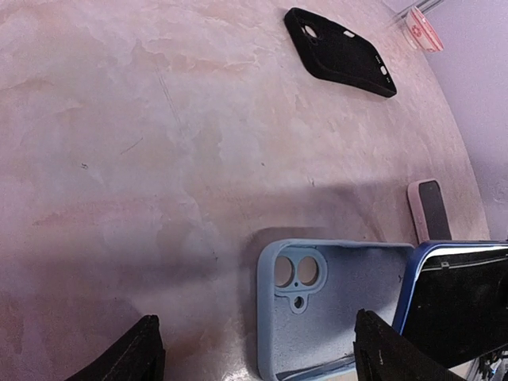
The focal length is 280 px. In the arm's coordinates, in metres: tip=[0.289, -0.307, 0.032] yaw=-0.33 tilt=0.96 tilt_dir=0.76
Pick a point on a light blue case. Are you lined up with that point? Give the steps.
Light blue case: at (304, 341)
Going straight down, the gripper lands at: (226, 323)
Gap right in the image ~ 0.045 m
Gap up in the image ~ -0.015 m
Image right, in the arm's axes = (cos(yaw), sin(yaw)) = (cos(-0.33), sin(-0.33)) = (0.946, -0.324)
Image up, in the arm's axes = (-sin(yaw), cos(yaw)) = (0.324, 0.946)
Move = gap right * image right + gap up * image up = 0.045 * (0.946, -0.324) + (-0.015) * (0.324, 0.946) = (0.038, -0.029) m
Target = tip + move = (0.289, -0.307) + (0.038, -0.029) = (0.327, -0.336) m
Distance to move = sqrt(0.038**2 + (-0.029)**2) = 0.048 m
Lined up (within 0.02 m)? 0.048 >= 0.02, so no
